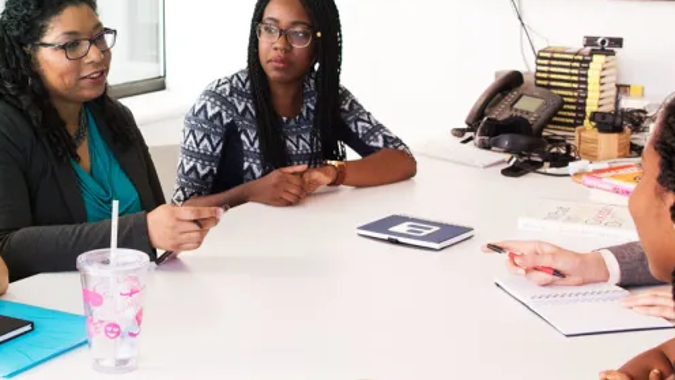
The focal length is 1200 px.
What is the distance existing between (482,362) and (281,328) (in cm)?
30

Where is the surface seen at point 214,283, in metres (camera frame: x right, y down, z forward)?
(-0.21, 0.16, 1.98)

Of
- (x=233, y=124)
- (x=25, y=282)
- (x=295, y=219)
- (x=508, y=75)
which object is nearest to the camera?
(x=25, y=282)

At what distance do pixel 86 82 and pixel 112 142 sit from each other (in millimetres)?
212

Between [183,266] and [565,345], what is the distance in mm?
703

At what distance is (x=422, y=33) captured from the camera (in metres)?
4.11

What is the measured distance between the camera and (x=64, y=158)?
8.00 ft

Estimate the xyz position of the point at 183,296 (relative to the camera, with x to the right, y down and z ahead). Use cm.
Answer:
(-25, 17, 190)

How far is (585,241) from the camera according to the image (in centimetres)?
233

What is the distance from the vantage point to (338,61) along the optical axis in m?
3.07

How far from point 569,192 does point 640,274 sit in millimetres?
789

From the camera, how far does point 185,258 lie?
214 centimetres

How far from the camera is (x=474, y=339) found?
1.73 m

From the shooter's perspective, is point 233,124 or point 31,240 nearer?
point 31,240

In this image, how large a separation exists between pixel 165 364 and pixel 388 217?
934mm

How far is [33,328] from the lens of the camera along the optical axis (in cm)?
169

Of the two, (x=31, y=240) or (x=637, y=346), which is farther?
(x=31, y=240)

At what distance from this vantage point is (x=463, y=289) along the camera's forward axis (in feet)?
6.52

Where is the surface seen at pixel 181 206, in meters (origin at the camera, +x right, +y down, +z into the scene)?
(-0.27, 0.03, 2.09)

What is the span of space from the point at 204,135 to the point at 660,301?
1.38 metres

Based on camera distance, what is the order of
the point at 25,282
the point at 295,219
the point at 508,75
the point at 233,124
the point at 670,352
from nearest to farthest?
the point at 670,352 → the point at 25,282 → the point at 295,219 → the point at 233,124 → the point at 508,75

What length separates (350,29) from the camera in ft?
13.9

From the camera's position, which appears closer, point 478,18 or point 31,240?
point 31,240
